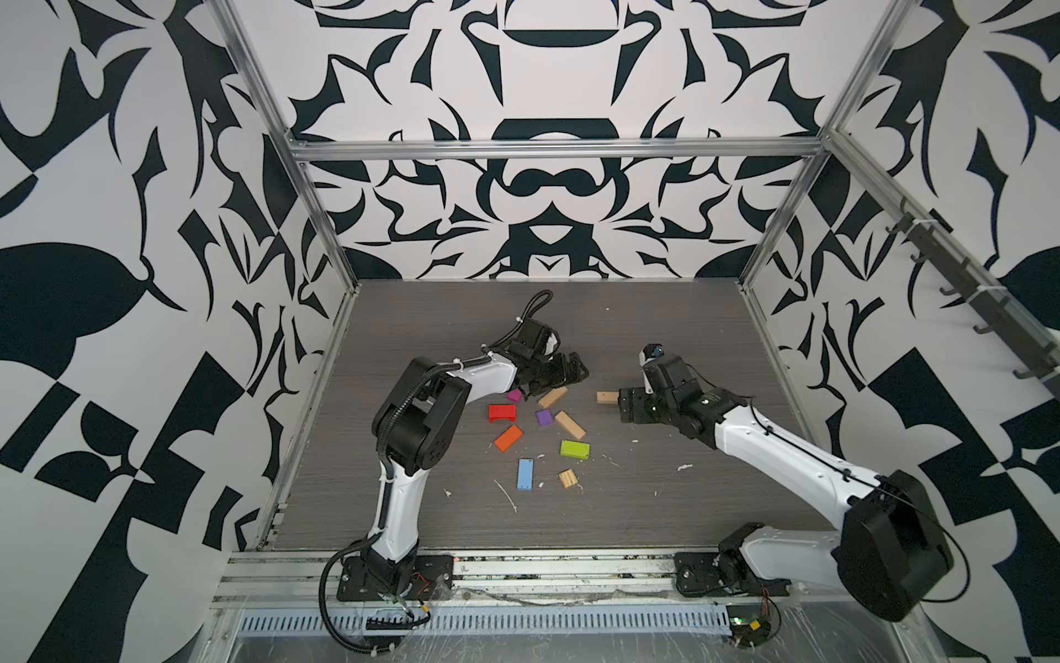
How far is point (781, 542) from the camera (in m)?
0.609
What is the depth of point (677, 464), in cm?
88.5
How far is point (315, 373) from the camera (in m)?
1.099
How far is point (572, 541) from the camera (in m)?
0.800
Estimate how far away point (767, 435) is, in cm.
53.6
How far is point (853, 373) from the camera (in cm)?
87.3
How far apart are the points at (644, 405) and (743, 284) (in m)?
0.703
